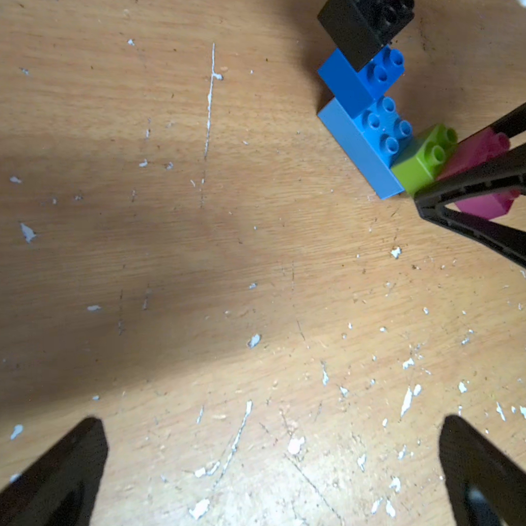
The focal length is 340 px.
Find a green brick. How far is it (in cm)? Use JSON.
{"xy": [421, 161], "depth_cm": 17.8}
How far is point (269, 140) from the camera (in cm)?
18.9
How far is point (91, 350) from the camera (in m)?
0.142
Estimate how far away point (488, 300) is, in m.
0.239
